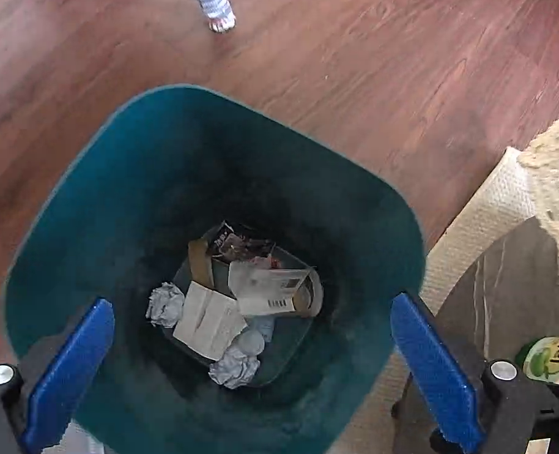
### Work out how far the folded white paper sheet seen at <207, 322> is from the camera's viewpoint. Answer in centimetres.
42.5 centimetres

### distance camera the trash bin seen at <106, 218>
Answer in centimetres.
28.0 centimetres

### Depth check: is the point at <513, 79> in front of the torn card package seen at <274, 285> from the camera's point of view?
no

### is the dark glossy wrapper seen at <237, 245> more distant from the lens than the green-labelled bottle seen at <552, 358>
yes

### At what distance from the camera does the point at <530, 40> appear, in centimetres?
59.9 centimetres

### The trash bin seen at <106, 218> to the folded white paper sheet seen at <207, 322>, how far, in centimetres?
19.6 centimetres

